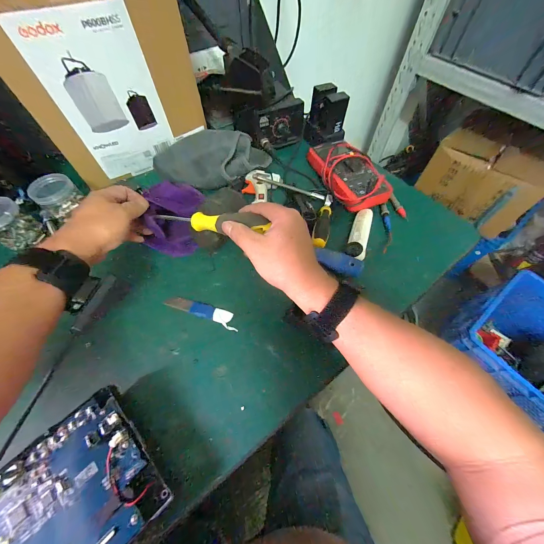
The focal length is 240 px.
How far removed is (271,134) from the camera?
0.50 m

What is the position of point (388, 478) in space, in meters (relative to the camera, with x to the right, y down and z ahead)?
(0.428, 0.762, 0.875)

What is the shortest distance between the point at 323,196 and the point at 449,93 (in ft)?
4.35

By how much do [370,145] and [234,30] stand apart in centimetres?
93.8

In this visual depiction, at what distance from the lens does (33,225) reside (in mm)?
422

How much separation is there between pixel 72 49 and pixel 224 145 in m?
0.24

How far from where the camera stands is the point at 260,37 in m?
0.59

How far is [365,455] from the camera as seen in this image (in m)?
0.92

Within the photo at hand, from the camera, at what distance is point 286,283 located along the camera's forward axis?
234 millimetres

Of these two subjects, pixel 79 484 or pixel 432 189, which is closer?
pixel 79 484

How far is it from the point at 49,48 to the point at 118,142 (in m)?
0.14

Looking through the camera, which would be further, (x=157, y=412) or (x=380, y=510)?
(x=380, y=510)

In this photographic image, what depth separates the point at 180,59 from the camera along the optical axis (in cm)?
40.6

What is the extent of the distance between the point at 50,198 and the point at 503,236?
160.4 centimetres

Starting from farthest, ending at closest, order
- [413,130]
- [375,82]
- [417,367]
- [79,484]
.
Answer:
1. [413,130]
2. [375,82]
3. [79,484]
4. [417,367]

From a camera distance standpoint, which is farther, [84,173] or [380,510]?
[380,510]

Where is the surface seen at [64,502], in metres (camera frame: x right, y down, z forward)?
(-0.200, 0.223, 0.230)

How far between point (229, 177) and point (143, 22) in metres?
0.24

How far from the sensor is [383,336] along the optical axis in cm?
21.7

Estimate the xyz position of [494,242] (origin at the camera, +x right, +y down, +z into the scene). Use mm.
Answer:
(1044, -138, 1114)

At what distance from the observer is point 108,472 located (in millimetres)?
240

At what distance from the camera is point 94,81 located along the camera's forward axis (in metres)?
0.36

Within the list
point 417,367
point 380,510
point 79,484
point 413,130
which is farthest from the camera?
point 413,130
